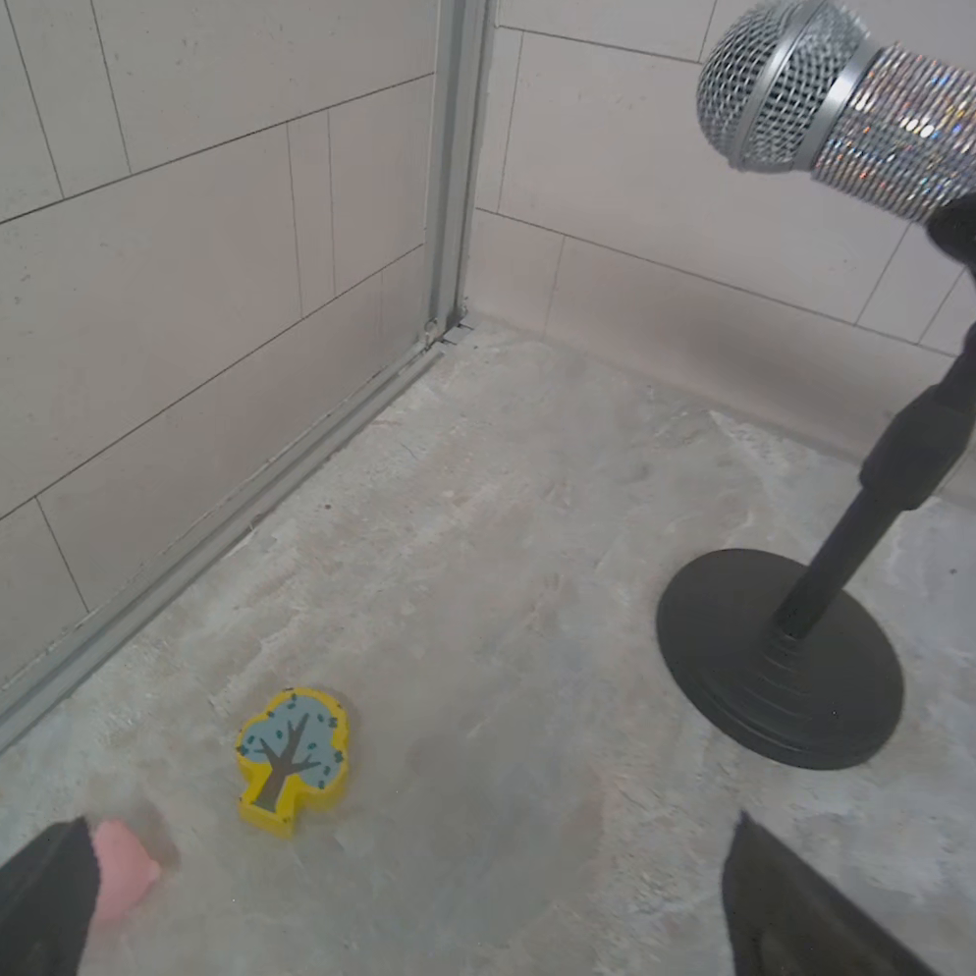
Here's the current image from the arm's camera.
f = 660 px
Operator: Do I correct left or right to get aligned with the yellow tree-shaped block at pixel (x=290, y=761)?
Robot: Left
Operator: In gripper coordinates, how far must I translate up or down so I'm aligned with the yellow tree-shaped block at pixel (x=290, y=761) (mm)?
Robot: 135 mm down
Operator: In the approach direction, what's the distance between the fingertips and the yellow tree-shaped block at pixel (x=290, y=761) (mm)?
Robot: 128 mm
